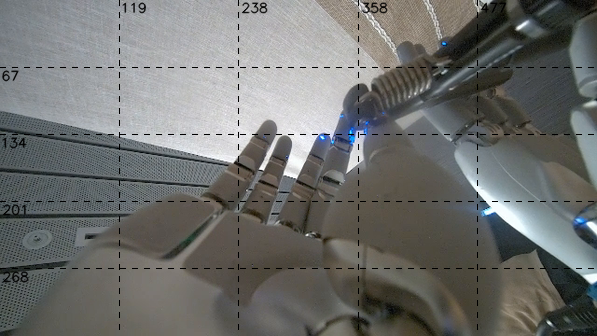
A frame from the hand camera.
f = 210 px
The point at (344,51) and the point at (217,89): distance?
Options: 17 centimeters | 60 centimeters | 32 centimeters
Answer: 32 centimeters
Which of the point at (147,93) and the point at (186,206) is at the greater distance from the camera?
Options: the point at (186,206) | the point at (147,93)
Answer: the point at (147,93)
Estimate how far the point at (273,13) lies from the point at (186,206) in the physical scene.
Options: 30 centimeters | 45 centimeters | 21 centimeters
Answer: 45 centimeters
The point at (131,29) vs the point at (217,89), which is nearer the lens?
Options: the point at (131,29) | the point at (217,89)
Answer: the point at (131,29)
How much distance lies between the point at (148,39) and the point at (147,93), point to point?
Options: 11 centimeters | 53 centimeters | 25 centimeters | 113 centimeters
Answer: 11 centimeters
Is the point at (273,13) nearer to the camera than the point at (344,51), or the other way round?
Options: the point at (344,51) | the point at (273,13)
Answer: the point at (273,13)
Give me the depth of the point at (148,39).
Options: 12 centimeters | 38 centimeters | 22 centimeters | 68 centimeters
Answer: 38 centimeters
